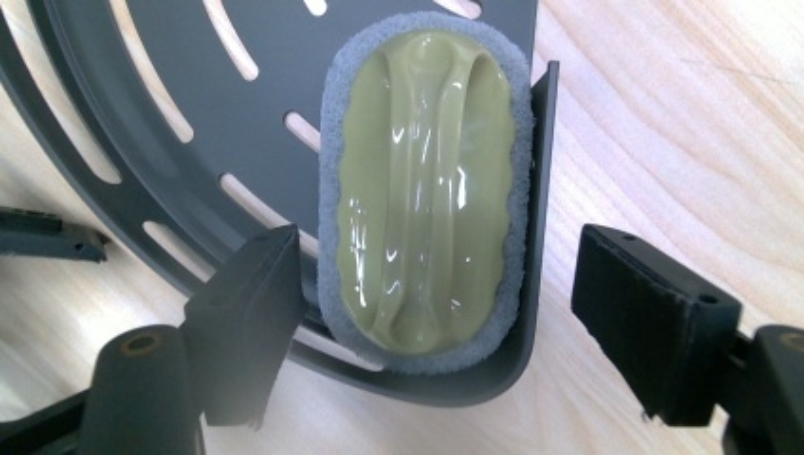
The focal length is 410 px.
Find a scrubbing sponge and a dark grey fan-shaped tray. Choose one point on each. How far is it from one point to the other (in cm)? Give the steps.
Scrubbing sponge: at (442, 361), depth ≈ 16.0 cm
Dark grey fan-shaped tray: at (169, 194), depth ≈ 18.7 cm
Difference across the image ≈ 13.9 cm
Depth difference = 18.7 - 16.0 = 2.7 cm
Total distance = √(difference across the image² + depth difference²) = √(13.9² + 2.7²) = 14.2 cm
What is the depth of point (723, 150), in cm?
17.2
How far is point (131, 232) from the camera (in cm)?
15.3
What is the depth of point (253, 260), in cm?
8.3
